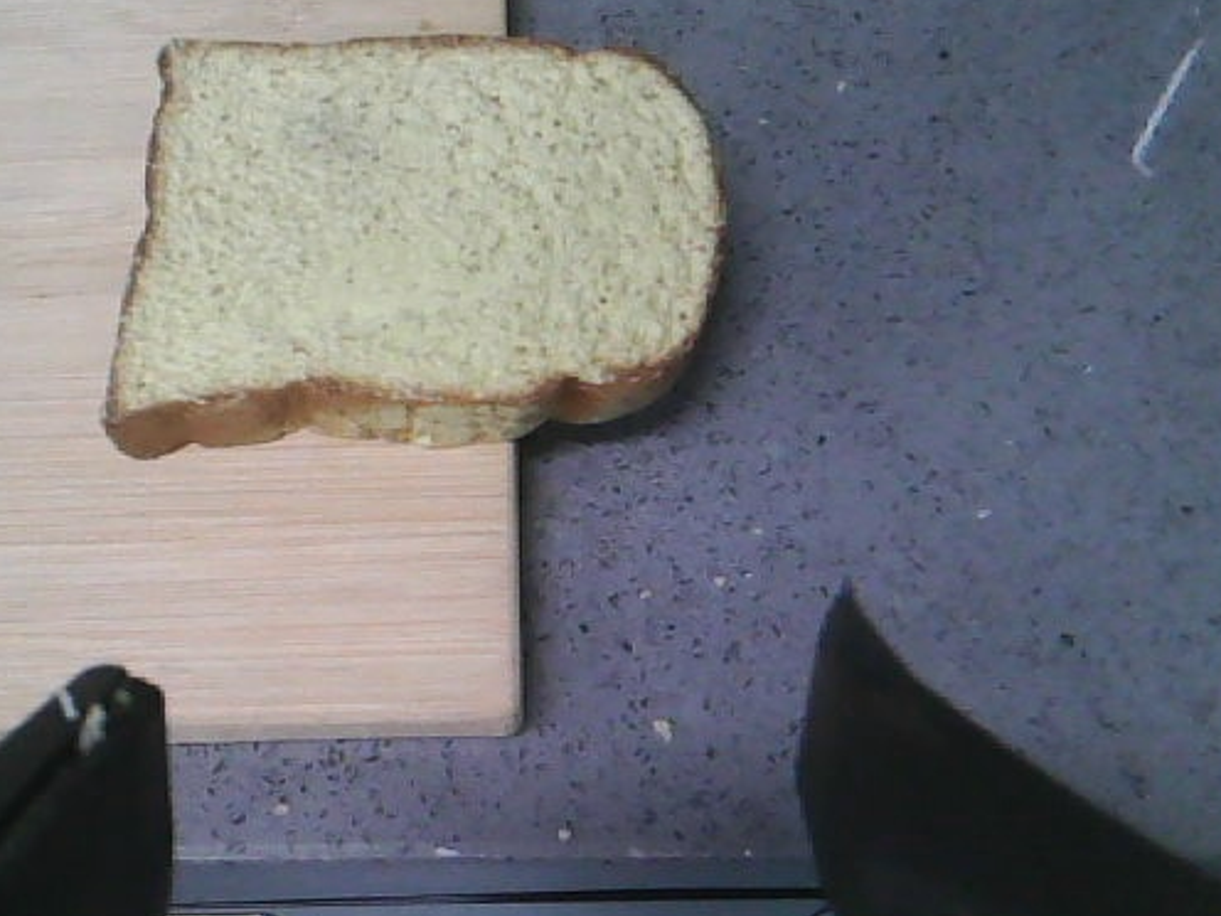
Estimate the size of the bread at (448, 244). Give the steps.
Actual size ≈ 13.8 cm
Endpoints: (138, 250), (719, 240)
Size in pixels = √((719 − 138)² + (250 − 240)²) = 581 px
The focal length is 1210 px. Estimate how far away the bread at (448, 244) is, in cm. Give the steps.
Depth = focal length × actual size ÷ size in pixels = 1210 × 13.8 ÷ 581 = 28.7 cm
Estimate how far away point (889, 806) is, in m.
0.094
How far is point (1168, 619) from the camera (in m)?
0.264
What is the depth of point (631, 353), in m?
0.269
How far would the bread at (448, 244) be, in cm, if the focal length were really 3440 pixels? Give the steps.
Depth = focal length × actual size ÷ size in pixels = 3440 × 13.8 ÷ 581 = 81.7 cm
